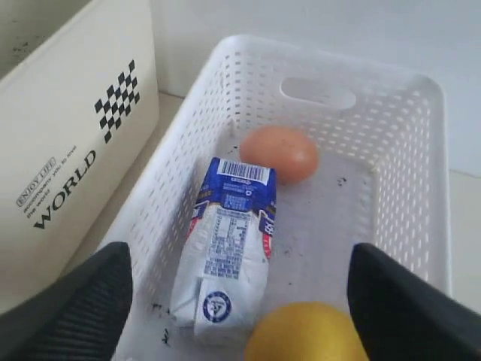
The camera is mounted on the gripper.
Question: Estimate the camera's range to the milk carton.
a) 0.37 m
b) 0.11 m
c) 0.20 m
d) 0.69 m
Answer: c

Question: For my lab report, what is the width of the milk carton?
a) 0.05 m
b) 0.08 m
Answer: a

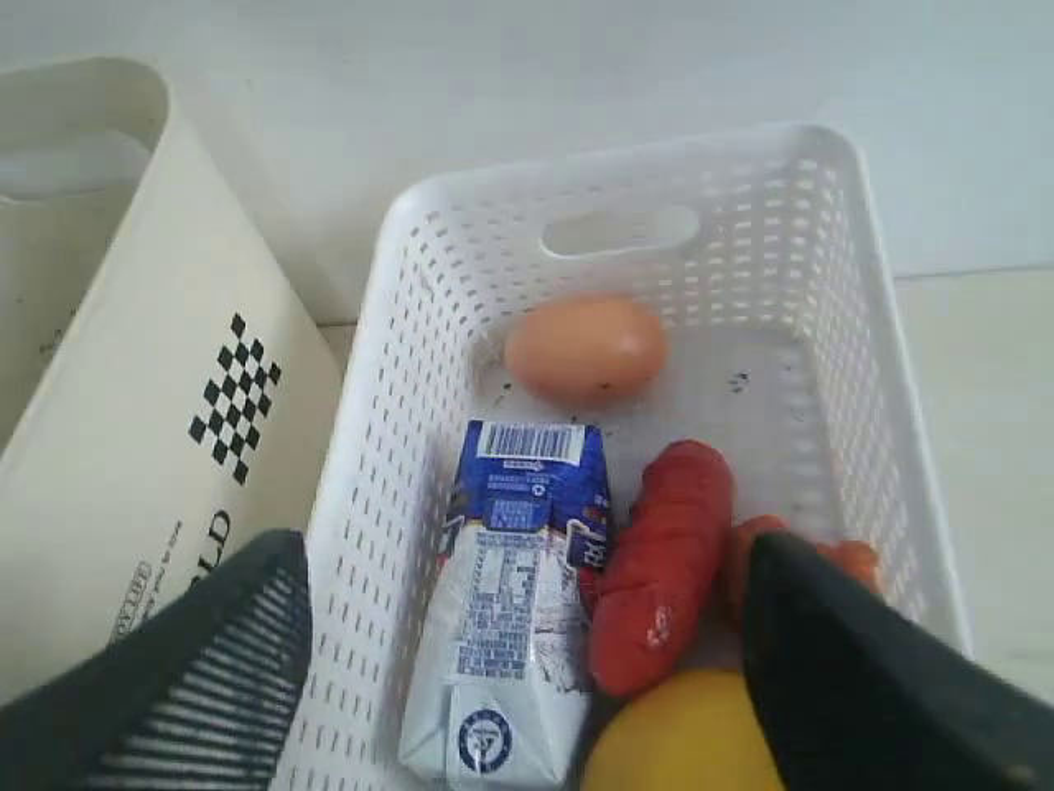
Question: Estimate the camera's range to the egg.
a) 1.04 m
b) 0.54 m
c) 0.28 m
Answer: c

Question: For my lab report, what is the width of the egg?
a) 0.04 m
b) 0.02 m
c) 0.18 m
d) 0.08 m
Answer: a

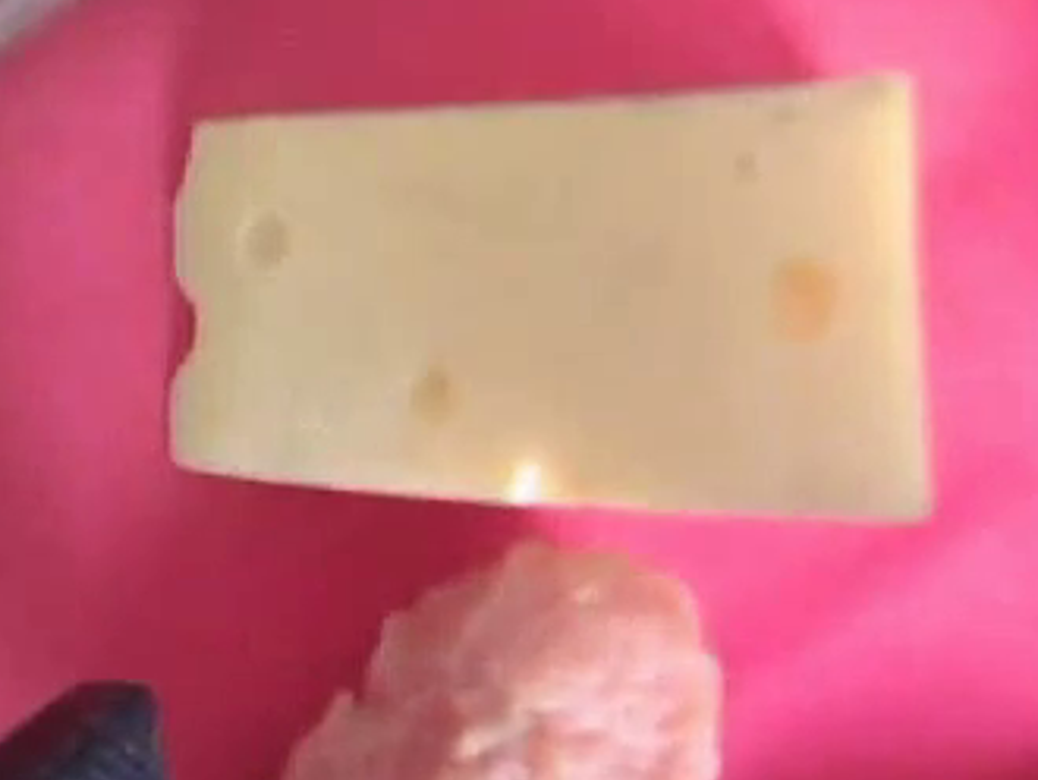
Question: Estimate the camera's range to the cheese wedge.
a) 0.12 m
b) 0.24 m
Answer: a

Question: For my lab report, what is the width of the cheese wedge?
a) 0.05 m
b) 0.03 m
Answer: b

